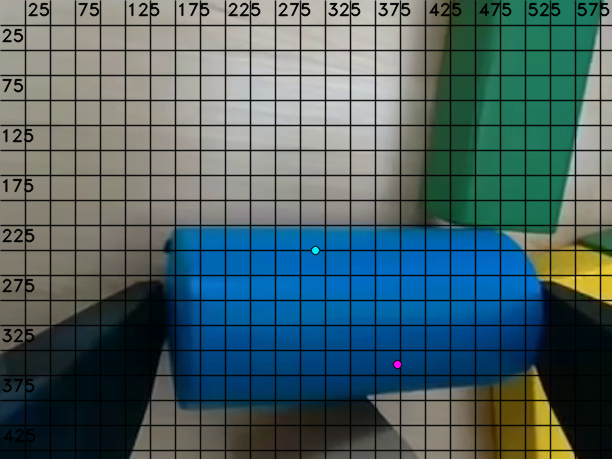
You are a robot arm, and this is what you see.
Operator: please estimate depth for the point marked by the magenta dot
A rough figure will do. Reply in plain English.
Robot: I'd estimate 9 cm.
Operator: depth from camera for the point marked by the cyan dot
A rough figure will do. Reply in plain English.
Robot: Around 10 cm.
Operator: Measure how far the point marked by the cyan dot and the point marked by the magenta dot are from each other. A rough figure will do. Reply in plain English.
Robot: Close to 2 cm.
